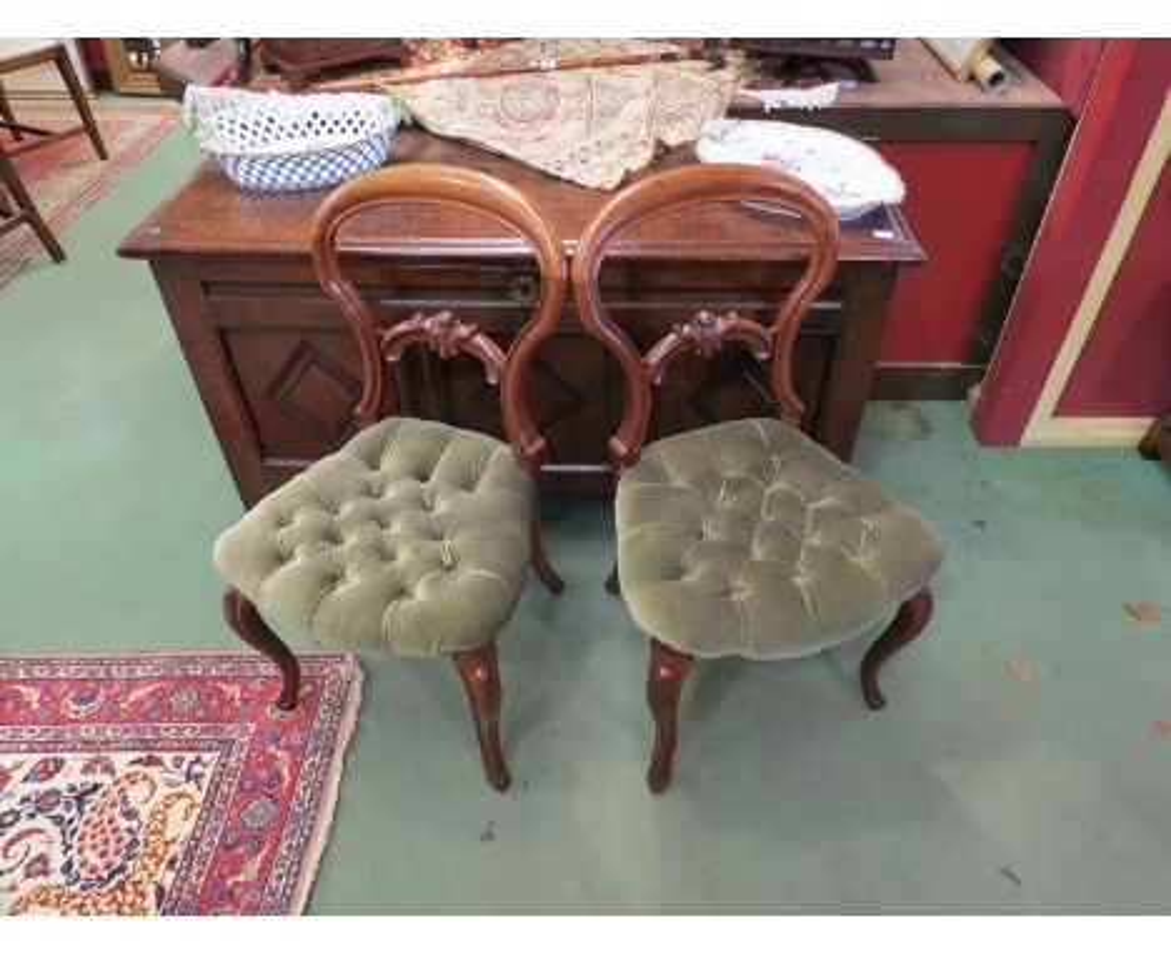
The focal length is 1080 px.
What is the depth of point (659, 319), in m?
1.683
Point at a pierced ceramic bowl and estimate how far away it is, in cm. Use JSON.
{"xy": [809, 161], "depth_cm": 172.3}
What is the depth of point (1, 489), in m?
2.136
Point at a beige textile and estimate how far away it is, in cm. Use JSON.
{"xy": [576, 113], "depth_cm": 182.0}
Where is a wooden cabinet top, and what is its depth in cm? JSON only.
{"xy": [464, 233], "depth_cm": 161.3}
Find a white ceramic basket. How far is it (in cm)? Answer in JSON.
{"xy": [291, 136], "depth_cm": 170.1}
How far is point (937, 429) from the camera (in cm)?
224.2
